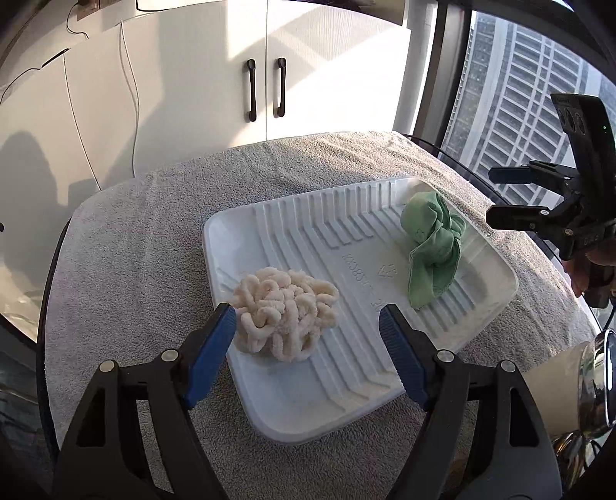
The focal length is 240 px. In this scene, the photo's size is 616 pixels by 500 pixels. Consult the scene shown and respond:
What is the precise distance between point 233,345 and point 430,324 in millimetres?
159

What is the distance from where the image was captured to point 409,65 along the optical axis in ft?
1.506

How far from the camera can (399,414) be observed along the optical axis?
0.128 m

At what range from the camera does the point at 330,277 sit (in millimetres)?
207

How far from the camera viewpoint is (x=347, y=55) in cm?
39.4

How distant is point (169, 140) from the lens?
369mm

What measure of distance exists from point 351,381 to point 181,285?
0.531ft

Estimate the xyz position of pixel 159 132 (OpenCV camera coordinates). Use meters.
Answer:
(-0.273, -0.211, 0.347)

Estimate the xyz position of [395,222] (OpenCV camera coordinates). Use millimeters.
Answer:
(105, -28, 263)

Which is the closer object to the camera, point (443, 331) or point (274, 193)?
point (443, 331)

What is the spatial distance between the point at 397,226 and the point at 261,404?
8.93 inches

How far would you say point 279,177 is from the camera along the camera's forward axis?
12.15 inches

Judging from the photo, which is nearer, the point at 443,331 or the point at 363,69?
the point at 443,331

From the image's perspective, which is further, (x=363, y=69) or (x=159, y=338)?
(x=363, y=69)

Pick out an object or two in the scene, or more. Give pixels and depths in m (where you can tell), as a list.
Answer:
- grey towel (134,250): 0.211 m
- white ribbed tray (346,404): 0.128 m
- chrome lid (595,391)

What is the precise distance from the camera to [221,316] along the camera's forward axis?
0.097 meters

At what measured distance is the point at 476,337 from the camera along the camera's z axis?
16.6 cm

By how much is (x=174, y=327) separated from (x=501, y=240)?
409mm
